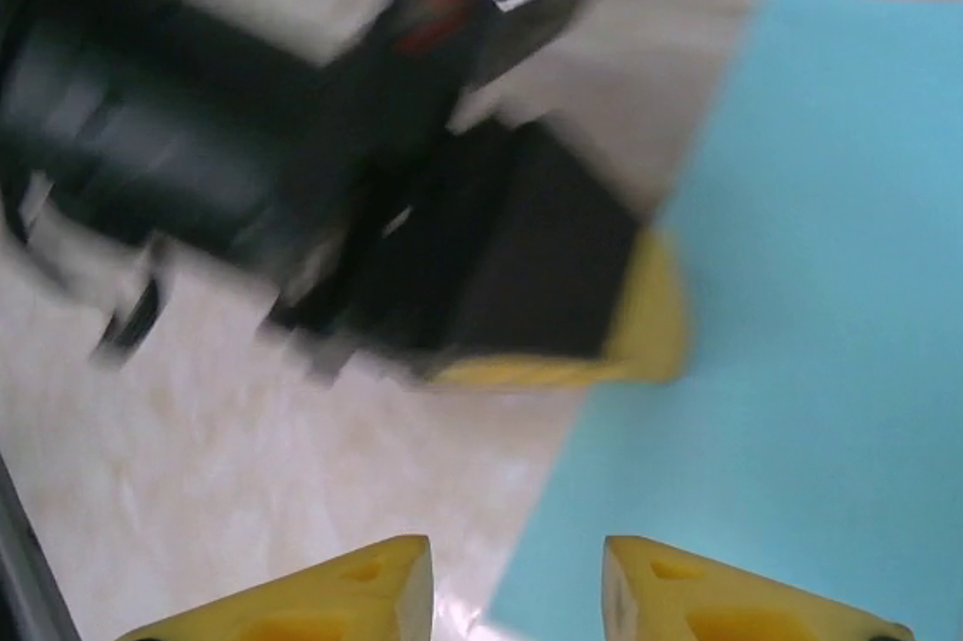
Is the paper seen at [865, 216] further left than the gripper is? No.
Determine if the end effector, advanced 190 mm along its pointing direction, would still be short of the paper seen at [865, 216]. No.
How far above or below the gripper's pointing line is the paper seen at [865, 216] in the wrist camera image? Up: 17 mm.
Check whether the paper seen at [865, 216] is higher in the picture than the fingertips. Yes.
